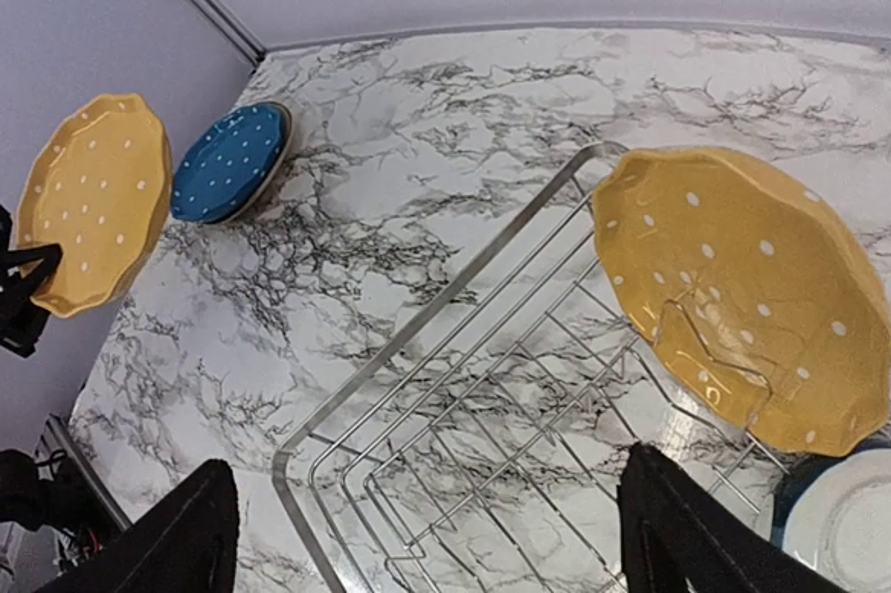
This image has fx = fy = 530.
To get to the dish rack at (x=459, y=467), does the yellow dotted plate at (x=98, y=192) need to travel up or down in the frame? Down.
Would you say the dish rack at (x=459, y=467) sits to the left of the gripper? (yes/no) No.
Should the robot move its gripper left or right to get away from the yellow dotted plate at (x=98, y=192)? Right.
